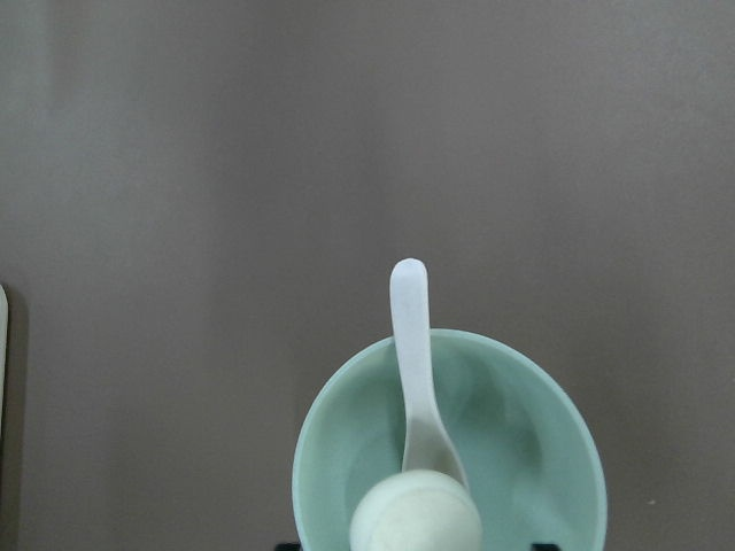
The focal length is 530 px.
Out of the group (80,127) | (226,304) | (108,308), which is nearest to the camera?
(226,304)

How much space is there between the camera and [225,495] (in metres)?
0.31

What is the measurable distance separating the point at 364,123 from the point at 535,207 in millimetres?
121

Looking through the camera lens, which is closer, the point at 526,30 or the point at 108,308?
the point at 526,30

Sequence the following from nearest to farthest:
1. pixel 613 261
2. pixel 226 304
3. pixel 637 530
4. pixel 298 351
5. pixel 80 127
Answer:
pixel 637 530 < pixel 613 261 < pixel 298 351 < pixel 226 304 < pixel 80 127

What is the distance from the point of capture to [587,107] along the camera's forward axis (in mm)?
298

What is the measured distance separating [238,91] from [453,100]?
0.15 m

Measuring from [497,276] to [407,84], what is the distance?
0.14 metres

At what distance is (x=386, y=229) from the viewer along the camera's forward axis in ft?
1.05

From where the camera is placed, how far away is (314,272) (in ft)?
1.07

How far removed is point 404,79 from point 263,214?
12.5 cm

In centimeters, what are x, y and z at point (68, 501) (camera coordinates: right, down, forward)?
(-19.6, 14.8, 34.5)

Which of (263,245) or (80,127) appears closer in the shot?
(263,245)

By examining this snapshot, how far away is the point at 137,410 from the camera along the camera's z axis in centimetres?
34.4

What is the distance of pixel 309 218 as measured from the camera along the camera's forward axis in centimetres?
33.7

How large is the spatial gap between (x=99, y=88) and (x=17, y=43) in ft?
0.40

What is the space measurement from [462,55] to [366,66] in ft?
0.20

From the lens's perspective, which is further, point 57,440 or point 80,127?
point 80,127

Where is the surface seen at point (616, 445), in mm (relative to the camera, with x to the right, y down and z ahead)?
(120, 83, 257)

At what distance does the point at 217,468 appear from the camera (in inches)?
12.49

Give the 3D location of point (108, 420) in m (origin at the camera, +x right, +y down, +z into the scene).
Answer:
(-0.171, 0.097, 0.349)

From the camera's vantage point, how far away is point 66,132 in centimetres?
42.2

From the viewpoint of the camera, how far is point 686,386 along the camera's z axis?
25.4 centimetres
